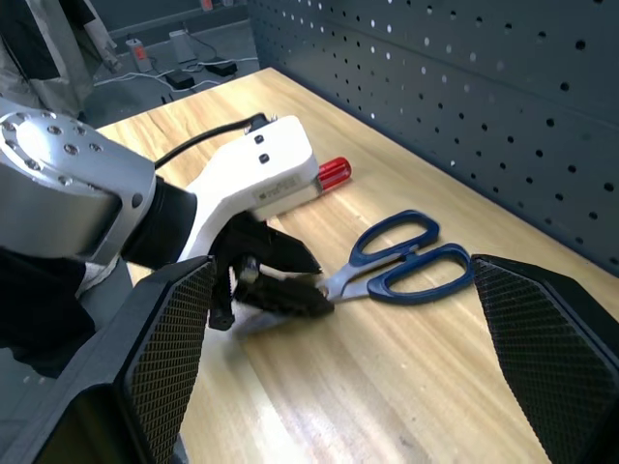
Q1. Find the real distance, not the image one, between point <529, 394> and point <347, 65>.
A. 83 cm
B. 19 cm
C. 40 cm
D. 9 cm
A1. C

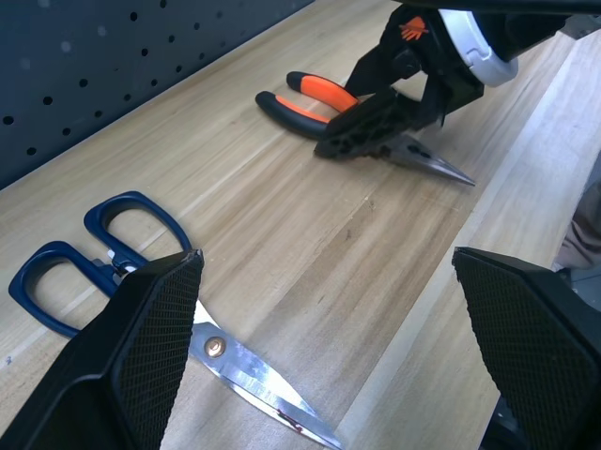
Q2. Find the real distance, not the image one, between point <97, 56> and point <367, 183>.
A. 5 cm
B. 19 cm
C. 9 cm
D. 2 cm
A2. B

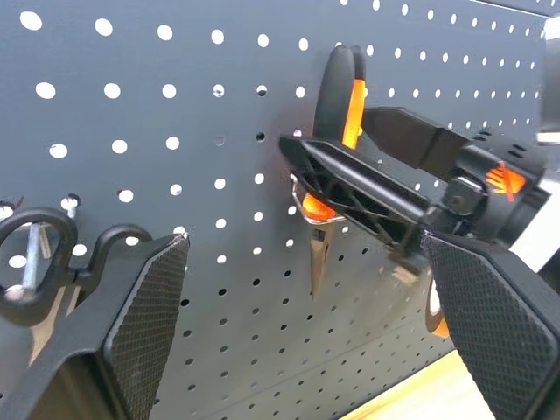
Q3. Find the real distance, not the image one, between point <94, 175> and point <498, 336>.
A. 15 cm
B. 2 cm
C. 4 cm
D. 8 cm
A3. A

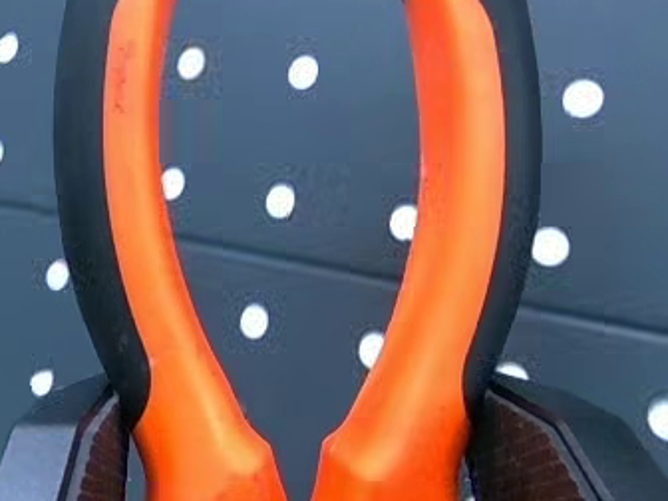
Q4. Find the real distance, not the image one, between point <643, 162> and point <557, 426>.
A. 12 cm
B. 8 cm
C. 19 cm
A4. B

